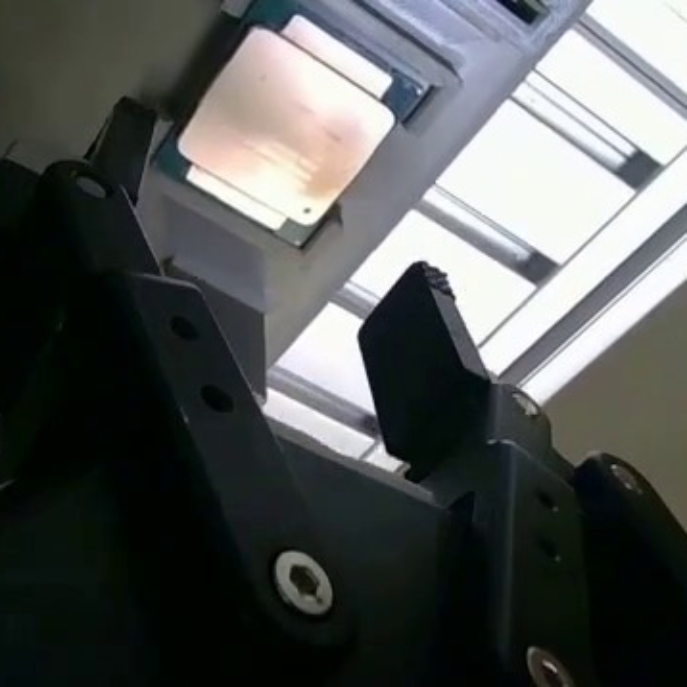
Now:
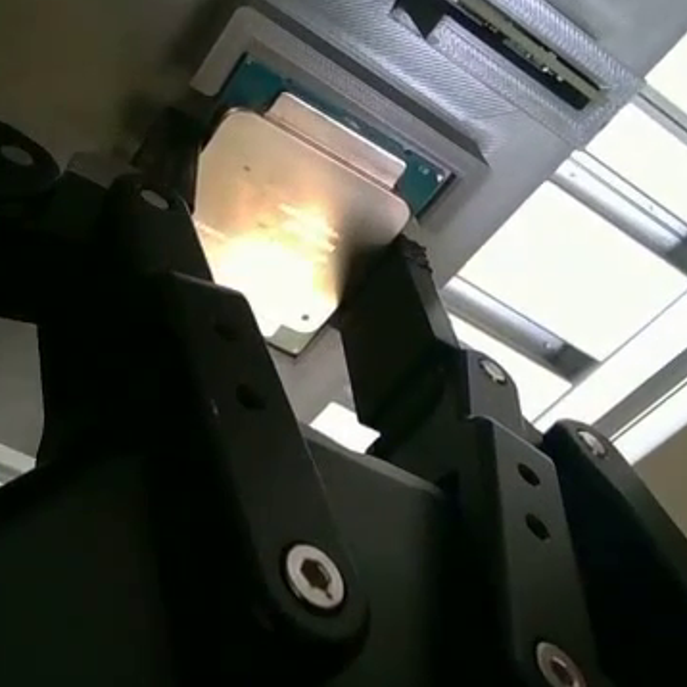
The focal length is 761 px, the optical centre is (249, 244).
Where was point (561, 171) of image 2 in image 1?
[521, 93]
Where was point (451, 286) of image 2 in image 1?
[432, 200]
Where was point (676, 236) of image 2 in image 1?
[620, 155]
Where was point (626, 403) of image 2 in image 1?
[584, 304]
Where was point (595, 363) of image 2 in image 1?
[557, 267]
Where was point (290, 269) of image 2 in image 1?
[300, 164]
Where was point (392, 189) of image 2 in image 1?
[381, 99]
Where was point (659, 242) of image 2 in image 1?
[606, 160]
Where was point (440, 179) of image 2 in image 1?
[420, 92]
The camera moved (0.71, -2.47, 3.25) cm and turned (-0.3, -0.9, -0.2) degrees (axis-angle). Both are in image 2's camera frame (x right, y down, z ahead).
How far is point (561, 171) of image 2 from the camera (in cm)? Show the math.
Match in image 1: (521, 93)
Lens distortion: small
Corrected for the turn = (521, 93) rotated by (0.3, 0.9, 0.2) degrees = (535, 89)
Parallax in y = 89 − 171 = -82 px
Pixels from centre = 89 − 244 = -155 px
Depth = (focal length × move down − pixels from centre × move ahead) ÷ parallax = (761 × (-2.47) − (-155) × 3.25) ÷ (-82) = (-1879.67 − (-503.75)) ÷ (-82) = -1375.92 ÷ (-82) = 16.8 cm
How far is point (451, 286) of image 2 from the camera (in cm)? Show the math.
Match in image 1: (432, 200)
Lens distortion: small
Corrected for the turn = (432, 200) rotated by (0.3, 0.9, 0.2) degrees = (445, 196)
Parallax in y = 196 − 286 = -90 px
Pixels from centre = 196 − 244 = -48 px
Depth = (focal length × move down − pixels from centre × move ahead) ÷ parallax = (761 × (-2.47) − (-48) × 3.25) ÷ (-90) = (-1879.67 − (-156)) ÷ (-90) = -1723.67 ÷ (-90) = 19.2 cm
